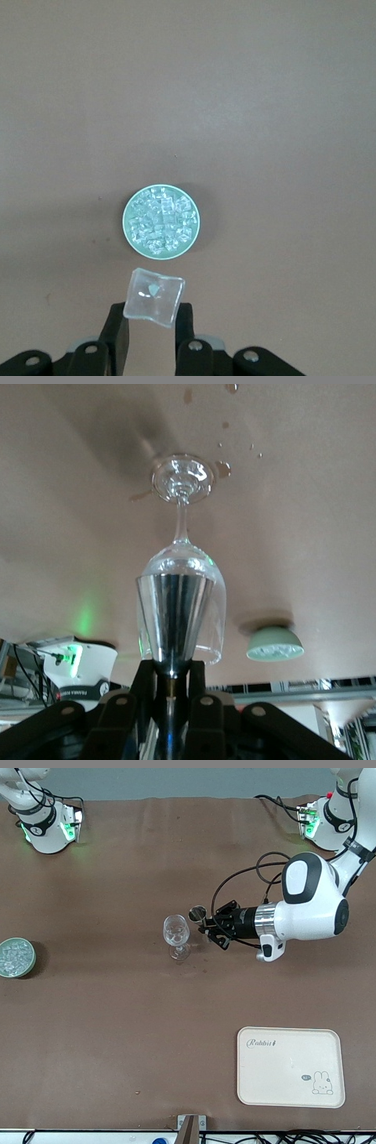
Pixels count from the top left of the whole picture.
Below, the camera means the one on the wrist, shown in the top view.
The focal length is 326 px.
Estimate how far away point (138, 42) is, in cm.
56.7
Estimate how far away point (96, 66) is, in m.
0.575
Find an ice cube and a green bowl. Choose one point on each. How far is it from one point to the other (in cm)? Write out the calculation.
Ice cube: at (154, 295), depth ≈ 16.6 cm
Green bowl: at (127, 220), depth ≈ 57.3 cm
Offset across the image ≈ 7.2 cm
Depth offset = 57.3 - 16.6 = 40.7 cm
Straight-line distance = sqrt(offset across the image^2 + depth offset^2) = sqrt(7.2^2 + 40.7^2) = 41.3 cm
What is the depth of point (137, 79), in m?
0.577
